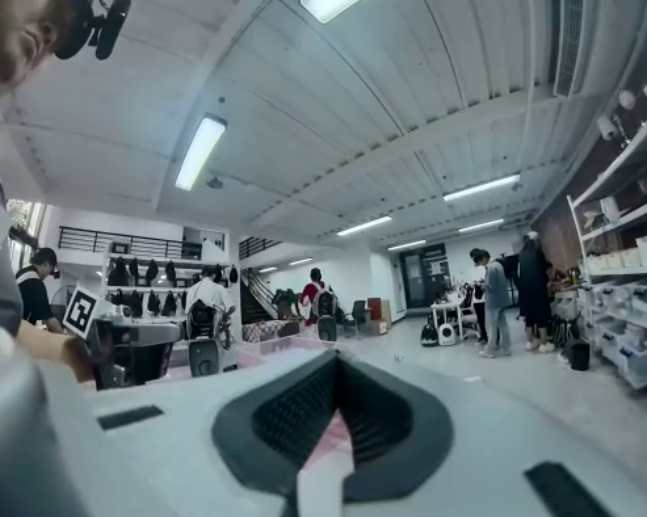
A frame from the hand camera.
Calculate the distance from the point at 204,129 to the point at 277,169. Give it in centimeters.
The point at 204,129 and the point at 277,169 sit about 131 cm from each other.
Report the depth value at the point at 421,118. Give it in centimeters.
Relative to the camera, the point at 421,118 sits at a depth of 166 cm.
What's the depth of the point at 516,206 in this frame in centimeters?
The point at 516,206 has a depth from the camera of 366 cm.
Give an estimate of the distance between the point at 421,118 and the point at 302,253. Give it in centimeters.
The actual distance between the point at 421,118 and the point at 302,253 is close to 439 cm.
